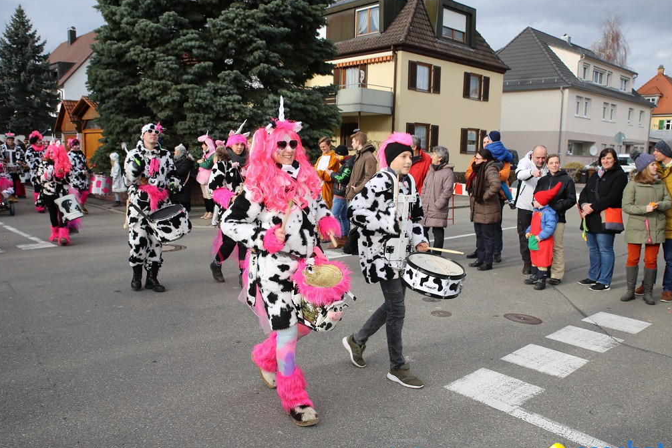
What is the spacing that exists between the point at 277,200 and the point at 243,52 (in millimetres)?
12733

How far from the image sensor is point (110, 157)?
1543cm

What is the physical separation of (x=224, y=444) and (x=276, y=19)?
44.8 ft

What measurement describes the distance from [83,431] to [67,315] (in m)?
2.67

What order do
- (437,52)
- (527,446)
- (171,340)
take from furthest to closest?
(437,52) > (171,340) > (527,446)

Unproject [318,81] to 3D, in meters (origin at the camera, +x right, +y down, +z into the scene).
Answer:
(-0.97, -7.87, 28.97)

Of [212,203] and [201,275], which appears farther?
[212,203]

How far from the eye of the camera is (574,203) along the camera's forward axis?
716cm

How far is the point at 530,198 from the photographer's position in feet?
26.1

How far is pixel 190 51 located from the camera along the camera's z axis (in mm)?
14695

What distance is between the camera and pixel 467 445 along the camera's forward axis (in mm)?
3236

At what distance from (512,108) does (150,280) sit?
35.9 meters

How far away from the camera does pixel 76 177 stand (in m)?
12.7

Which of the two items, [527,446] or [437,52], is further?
[437,52]

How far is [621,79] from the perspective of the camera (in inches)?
1765

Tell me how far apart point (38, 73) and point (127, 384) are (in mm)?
41042

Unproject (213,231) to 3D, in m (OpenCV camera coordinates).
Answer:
(-2.76, 0.17, 11.80)

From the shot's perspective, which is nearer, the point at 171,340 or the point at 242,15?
the point at 171,340

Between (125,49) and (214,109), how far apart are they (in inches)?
122

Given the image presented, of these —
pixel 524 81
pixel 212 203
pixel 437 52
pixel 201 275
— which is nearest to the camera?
pixel 201 275

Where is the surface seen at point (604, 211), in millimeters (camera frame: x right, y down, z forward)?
(3601, -170, 6945)

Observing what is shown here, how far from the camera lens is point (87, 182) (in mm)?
13472

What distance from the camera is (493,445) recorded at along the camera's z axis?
3238mm
